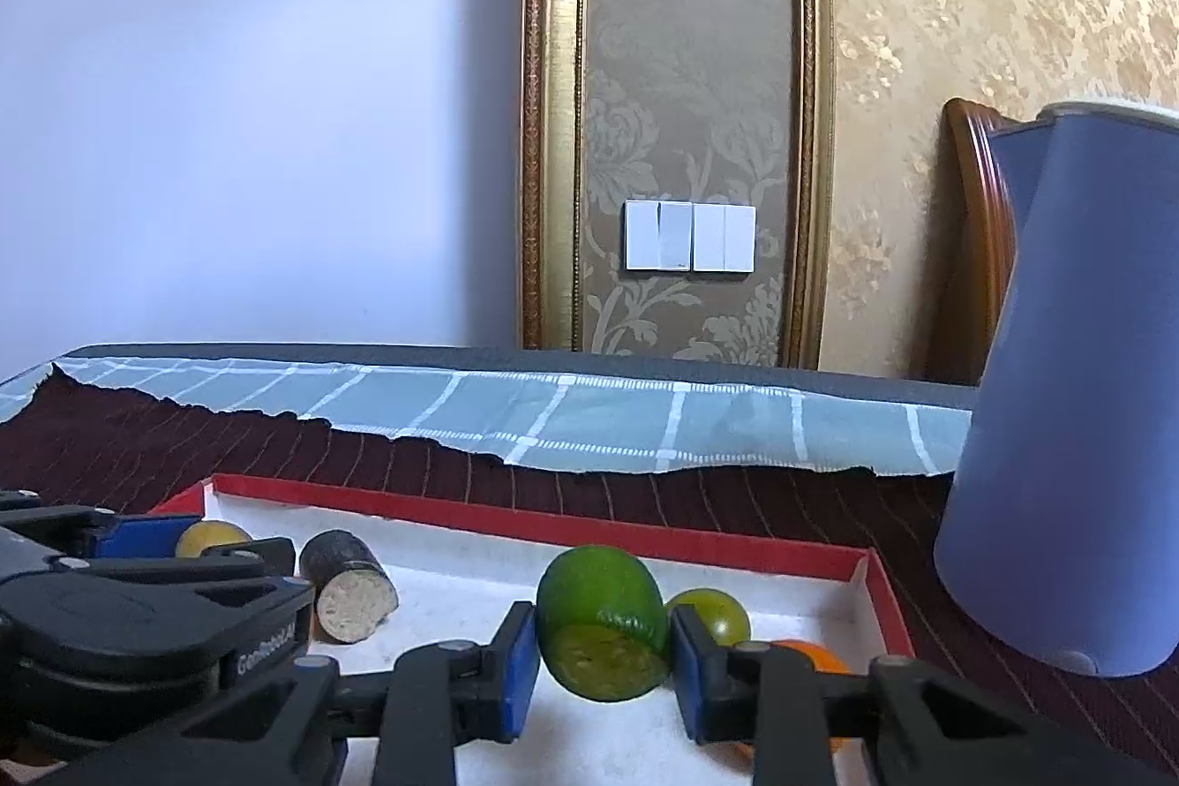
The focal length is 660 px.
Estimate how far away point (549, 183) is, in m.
0.756
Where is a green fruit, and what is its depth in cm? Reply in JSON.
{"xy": [592, 587], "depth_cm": 13.3}
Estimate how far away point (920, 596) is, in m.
0.277
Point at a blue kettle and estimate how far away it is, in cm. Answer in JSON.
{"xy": [1102, 483], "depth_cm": 20.3}
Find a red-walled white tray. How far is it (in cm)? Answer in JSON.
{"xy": [460, 563], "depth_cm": 28.2}
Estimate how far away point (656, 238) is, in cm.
80.9
